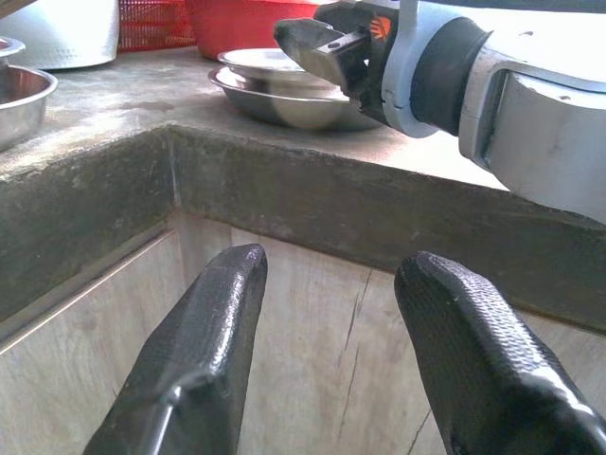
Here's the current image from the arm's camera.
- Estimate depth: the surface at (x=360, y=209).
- 26.4cm
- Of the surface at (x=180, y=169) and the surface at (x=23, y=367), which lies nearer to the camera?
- the surface at (x=23, y=367)
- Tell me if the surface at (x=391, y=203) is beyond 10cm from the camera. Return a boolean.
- true
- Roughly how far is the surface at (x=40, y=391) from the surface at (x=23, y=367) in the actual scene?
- 2.8cm
